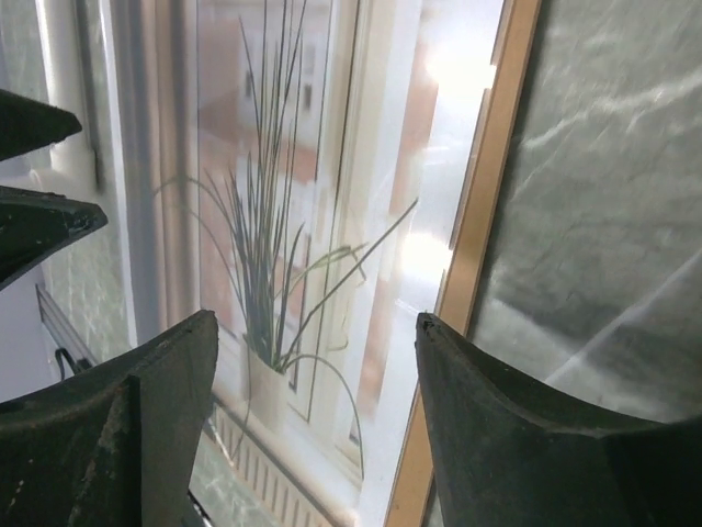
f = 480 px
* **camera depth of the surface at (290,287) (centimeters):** 23.5
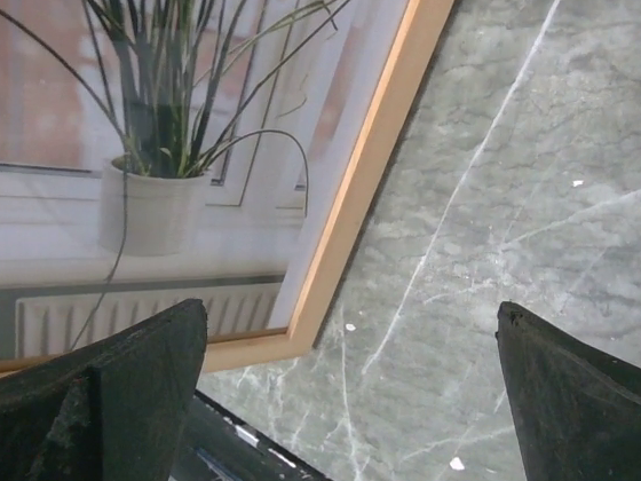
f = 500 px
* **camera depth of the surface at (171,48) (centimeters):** 21.2
